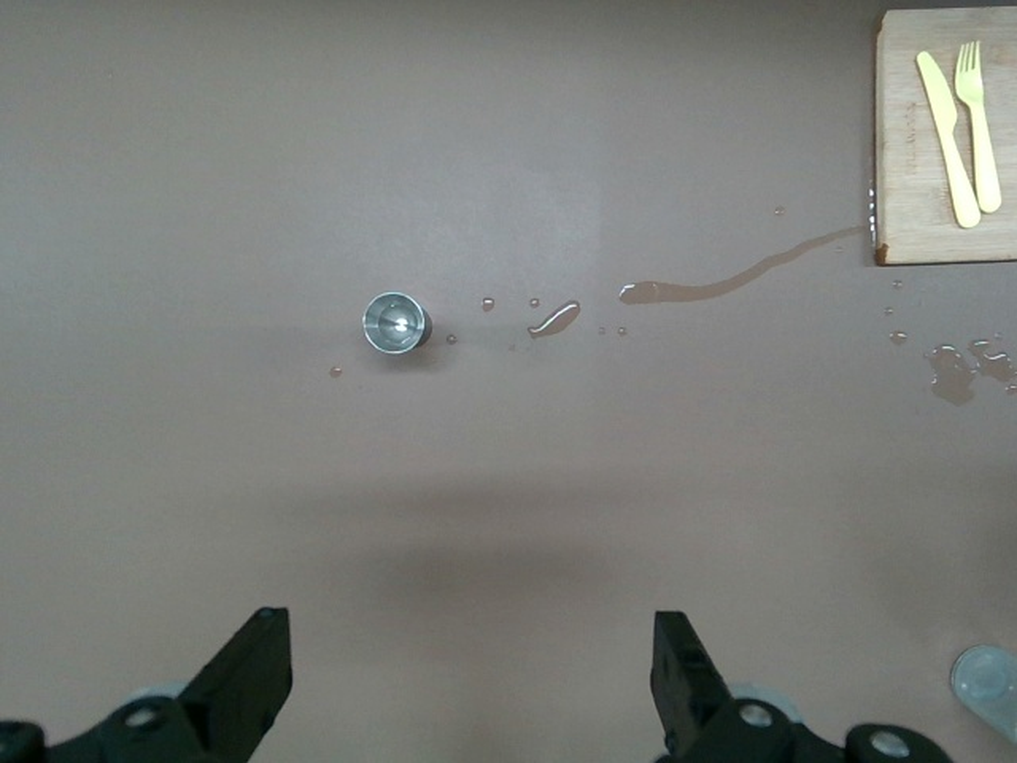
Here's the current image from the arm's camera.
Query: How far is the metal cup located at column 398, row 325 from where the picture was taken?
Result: 0.541 meters.
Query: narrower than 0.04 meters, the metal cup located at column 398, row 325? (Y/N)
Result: N.
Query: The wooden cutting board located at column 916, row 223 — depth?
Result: 0.591 meters.
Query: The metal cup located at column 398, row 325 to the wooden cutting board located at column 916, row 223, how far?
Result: 0.505 meters.
